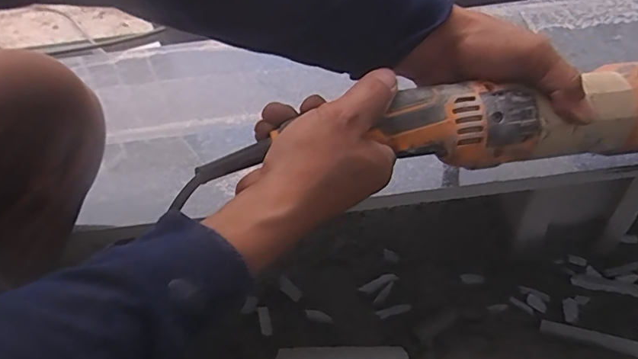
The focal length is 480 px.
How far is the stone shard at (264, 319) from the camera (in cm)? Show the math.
Edges: (262, 306), (268, 336)
Physical size ≈ 3.8 cm
Size in the image = √((268 - 262)² + (336 - 306)²) = 31 px
Distance from the camera = focal length · physical size / size in the image = 480 · 3.8 / 31 = 58.8 cm
